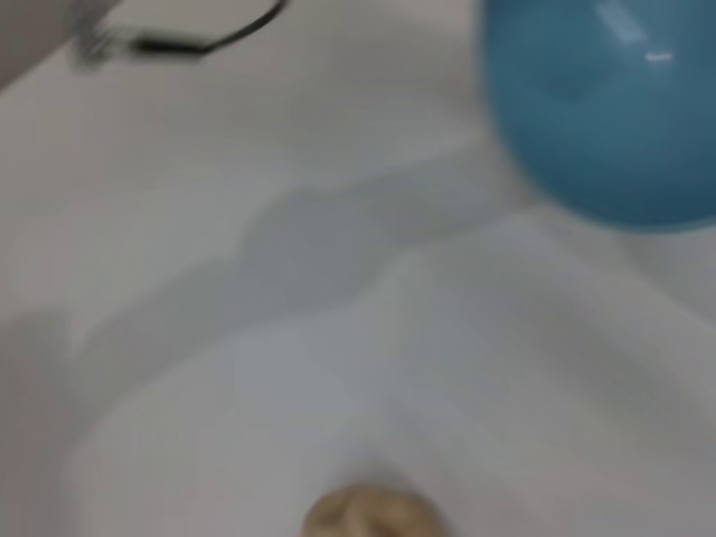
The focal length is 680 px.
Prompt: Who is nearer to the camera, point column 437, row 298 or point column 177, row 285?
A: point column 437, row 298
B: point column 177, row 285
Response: A: point column 437, row 298

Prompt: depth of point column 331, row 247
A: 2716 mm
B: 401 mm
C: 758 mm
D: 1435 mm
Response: B: 401 mm

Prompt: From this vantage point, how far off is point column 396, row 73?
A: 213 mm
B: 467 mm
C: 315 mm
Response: B: 467 mm

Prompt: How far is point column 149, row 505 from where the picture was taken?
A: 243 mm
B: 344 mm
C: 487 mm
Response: B: 344 mm

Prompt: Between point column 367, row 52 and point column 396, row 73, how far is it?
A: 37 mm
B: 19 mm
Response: A: 37 mm

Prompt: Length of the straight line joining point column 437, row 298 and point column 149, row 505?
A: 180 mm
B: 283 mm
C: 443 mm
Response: A: 180 mm

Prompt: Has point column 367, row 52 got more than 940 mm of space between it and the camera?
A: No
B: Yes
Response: A: No

